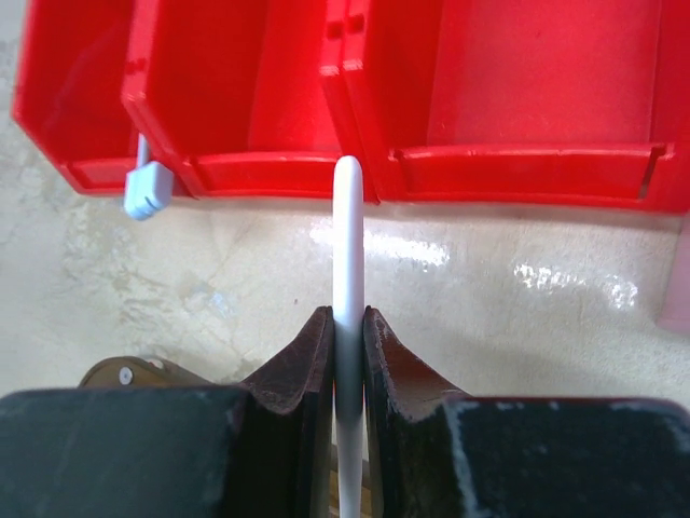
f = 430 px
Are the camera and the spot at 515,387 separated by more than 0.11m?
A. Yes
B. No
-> A
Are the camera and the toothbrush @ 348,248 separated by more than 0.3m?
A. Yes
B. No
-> B
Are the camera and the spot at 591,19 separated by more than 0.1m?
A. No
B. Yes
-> B
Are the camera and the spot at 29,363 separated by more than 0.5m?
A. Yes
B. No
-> B
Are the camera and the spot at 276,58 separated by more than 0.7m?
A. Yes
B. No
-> B
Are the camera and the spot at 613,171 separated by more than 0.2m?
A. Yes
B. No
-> B
